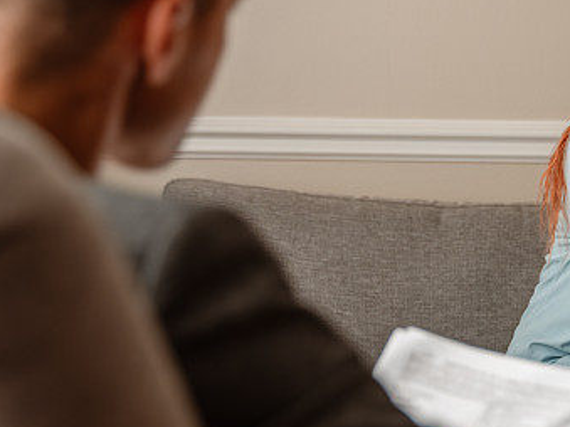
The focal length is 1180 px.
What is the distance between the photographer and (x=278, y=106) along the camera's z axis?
305 cm

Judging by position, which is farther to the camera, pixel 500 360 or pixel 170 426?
pixel 500 360

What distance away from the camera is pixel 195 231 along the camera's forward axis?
592mm

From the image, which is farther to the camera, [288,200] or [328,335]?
[288,200]

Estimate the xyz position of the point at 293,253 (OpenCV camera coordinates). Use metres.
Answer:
(0.02, 0.08, 2.50)

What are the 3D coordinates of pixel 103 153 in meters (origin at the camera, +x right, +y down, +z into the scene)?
(-0.10, -0.03, 0.70)

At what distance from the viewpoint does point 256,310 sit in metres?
0.60

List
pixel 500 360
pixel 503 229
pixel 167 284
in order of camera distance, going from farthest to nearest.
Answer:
pixel 503 229, pixel 500 360, pixel 167 284

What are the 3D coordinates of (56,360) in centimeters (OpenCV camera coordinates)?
(-8, 5, 45)

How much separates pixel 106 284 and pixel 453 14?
2.56 meters

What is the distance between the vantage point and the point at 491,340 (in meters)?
2.42

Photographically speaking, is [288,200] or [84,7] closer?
[84,7]

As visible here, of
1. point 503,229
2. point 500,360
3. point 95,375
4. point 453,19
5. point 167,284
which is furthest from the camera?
point 453,19

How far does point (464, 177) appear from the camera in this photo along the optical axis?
2.94m

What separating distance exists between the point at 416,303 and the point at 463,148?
24.5 inches

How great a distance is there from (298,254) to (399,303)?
0.78ft

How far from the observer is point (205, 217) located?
23.5 inches

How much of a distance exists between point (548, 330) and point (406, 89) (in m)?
0.99

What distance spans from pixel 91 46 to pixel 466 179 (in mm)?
2355

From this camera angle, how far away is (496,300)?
242 cm

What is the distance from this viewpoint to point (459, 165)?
2942 millimetres

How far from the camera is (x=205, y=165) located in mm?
3099

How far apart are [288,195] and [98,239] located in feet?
7.01
